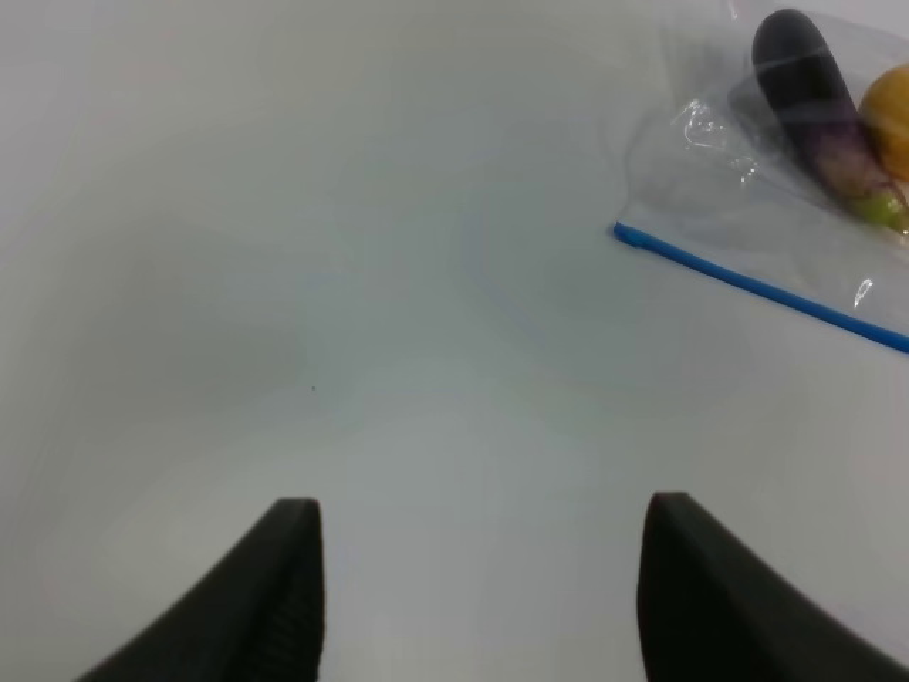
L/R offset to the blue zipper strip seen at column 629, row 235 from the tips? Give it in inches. 4 in to the right
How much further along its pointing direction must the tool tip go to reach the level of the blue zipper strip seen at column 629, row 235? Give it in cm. ~35 cm
